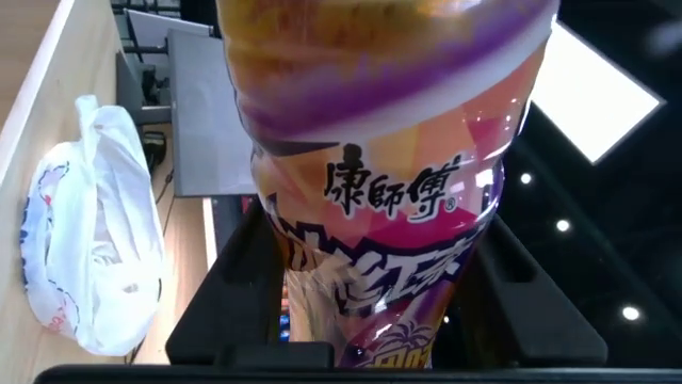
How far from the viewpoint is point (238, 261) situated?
8.5cm

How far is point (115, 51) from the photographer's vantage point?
862 mm

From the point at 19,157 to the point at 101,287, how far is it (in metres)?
0.18

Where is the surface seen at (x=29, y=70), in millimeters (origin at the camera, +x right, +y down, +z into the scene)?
(-414, -159, 457)

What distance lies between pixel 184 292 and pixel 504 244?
84.9cm

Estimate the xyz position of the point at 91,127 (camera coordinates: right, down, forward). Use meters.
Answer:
(-0.343, -0.087, 0.473)

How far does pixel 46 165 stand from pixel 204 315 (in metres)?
0.47

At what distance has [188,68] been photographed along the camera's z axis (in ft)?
3.18

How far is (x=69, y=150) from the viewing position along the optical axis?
0.43 meters

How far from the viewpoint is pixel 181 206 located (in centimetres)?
94.7

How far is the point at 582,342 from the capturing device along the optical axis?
6.6cm

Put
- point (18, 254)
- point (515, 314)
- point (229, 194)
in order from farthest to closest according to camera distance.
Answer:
point (229, 194) → point (18, 254) → point (515, 314)

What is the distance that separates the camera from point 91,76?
2.206 ft

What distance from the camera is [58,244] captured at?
37.7cm

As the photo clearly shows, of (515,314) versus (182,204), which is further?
(182,204)

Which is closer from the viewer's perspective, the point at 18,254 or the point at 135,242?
the point at 18,254

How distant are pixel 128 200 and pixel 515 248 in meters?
0.65

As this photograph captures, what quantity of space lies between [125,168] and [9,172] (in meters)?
0.19

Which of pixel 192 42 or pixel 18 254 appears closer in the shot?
pixel 18 254

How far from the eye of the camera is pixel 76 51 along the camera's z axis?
60.6 centimetres

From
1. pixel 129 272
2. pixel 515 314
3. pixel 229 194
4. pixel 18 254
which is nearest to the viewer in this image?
pixel 515 314

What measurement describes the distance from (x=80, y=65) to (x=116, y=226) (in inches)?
11.96

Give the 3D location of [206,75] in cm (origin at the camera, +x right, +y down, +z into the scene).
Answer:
(-38.6, -33.0, 98.9)
